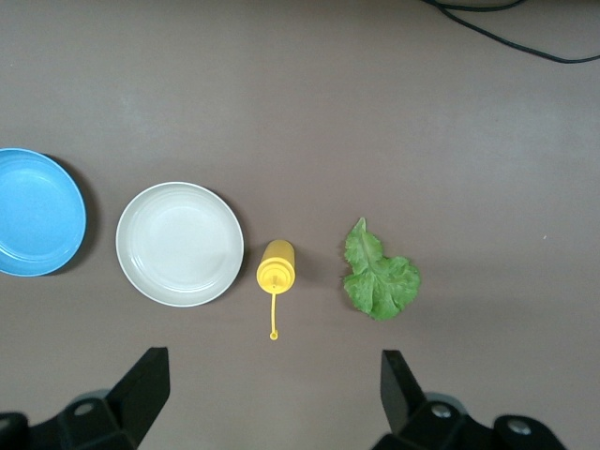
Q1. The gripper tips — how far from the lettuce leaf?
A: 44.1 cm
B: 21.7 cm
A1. A

